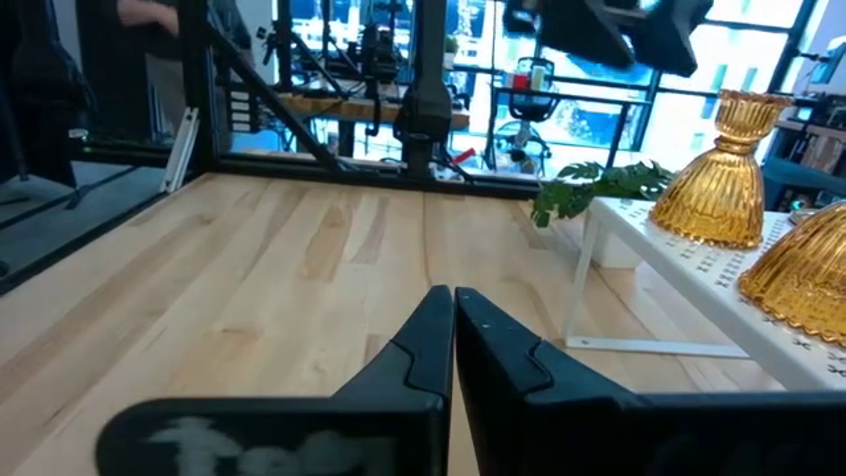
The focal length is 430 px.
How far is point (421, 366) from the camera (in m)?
0.067
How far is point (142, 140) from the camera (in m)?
0.795
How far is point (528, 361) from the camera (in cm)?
6.9
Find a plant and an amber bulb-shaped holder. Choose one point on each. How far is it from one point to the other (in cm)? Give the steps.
Plant: pixel (639, 180), depth ~ 48.8 cm
Amber bulb-shaped holder: pixel (709, 206), depth ~ 26.7 cm
Offset in the image plane ~ 8.2 cm
Depth offset = 48.8 - 26.7 = 22.1 cm
Total distance = sqrt(offset in the image plane**2 + depth offset**2) = sqrt(8.2**2 + 22.1**2) = 23.6 cm
